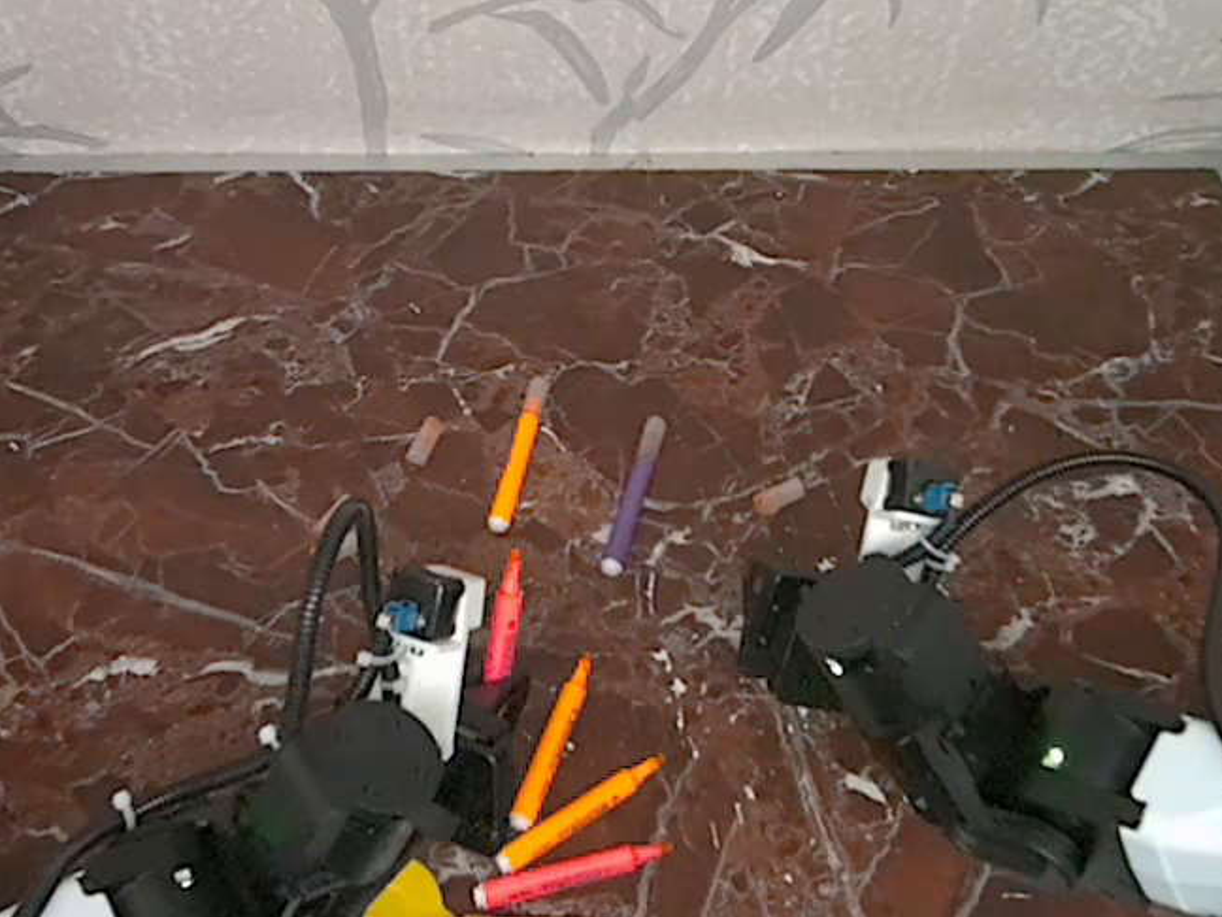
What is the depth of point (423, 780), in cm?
60.6
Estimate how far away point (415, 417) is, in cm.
106.1
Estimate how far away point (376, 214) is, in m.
1.214
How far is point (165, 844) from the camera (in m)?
0.614
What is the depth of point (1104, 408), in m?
1.076
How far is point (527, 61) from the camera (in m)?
1.200
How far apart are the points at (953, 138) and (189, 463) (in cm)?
73.1
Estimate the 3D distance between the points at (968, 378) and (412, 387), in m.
0.439
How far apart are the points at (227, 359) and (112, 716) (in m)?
0.296
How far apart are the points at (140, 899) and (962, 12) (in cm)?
92.5
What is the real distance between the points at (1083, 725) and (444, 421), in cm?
55.8
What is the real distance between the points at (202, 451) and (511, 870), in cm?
39.1
